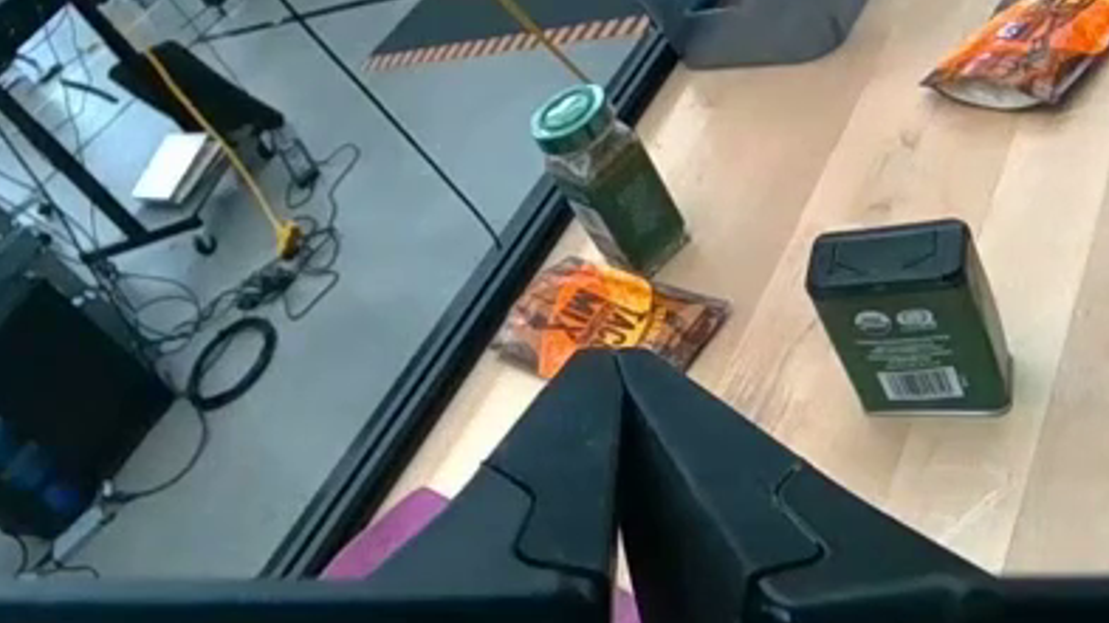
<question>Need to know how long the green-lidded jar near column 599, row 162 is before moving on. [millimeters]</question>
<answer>114 millimeters</answer>
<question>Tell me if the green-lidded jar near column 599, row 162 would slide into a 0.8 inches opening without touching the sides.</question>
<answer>No</answer>
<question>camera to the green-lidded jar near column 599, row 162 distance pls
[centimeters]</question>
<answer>48.5 centimeters</answer>
